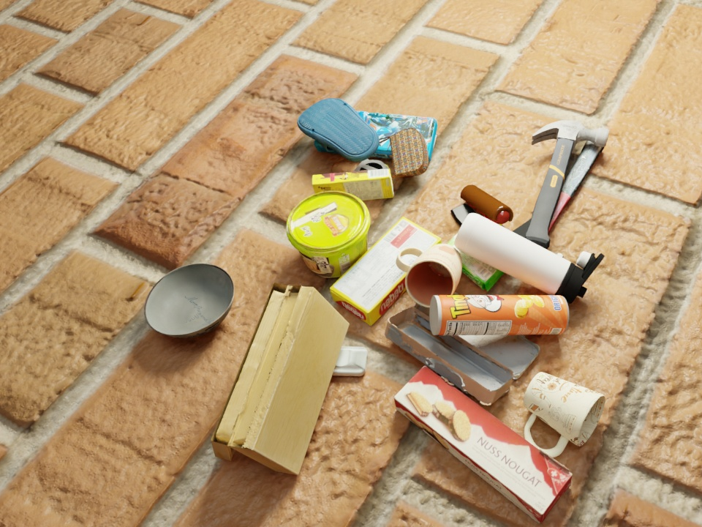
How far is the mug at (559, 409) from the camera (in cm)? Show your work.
Edges: (523, 395), (598, 422)
True size parallel to the image plane ≈ 11.5 cm
Apparent size = √((598 − 523)² + (422 − 395)²) = 80 px
Focal length ≈ 670 px
Distance from the camera = focal length × true size / apparent size = 670 × 11.5 / 80 = 96.3 cm
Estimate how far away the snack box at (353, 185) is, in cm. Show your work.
Edges: (313, 190), (392, 183)
True size parallel to the image plane ≈ 15.2 cm
Apparent size = √((392 − 313)² + (190 − 183)²) = 79 px
Distance from the camera = focal length × true size / apparent size = 670 × 15.2 / 79 = 128.9 cm
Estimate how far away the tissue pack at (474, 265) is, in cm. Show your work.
Edges: (447, 242), (498, 280)
True size parallel to the image plane ≈ 11.1 cm
Apparent size = √((498 − 447)² + (280 − 242)²) = 64 px
Distance from the camera = focal length × true size / apparent size = 670 × 11.1 / 64 = 116.2 cm
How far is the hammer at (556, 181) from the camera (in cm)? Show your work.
Edges: (579, 122), (517, 232)
True size parallel to the image plane ≈ 23.1 cm
Apparent size = √((579 − 517)² + (232 − 122)²) = 126 px
Distance from the camera = focal length × true size / apparent size = 670 × 23.1 / 126 = 122.8 cm
